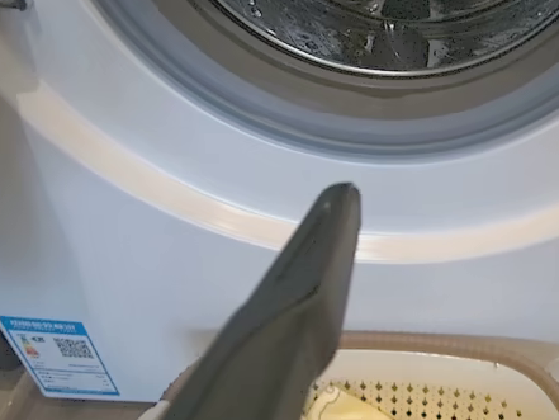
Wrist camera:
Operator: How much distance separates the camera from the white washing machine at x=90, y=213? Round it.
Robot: Its depth is about 0.46 m.
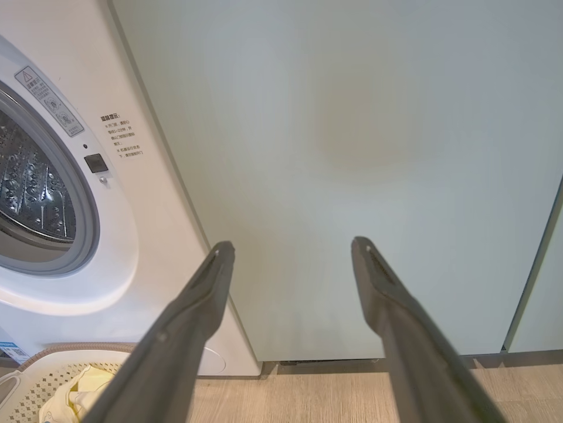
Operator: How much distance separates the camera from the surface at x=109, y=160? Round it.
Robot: Its depth is about 0.35 m.
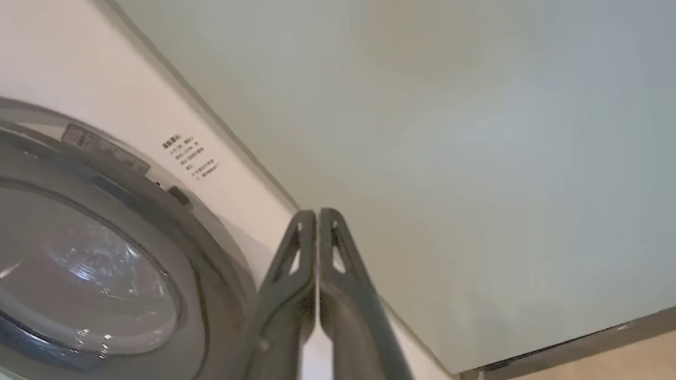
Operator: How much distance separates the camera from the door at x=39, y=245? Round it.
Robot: Its depth is about 0.46 m.
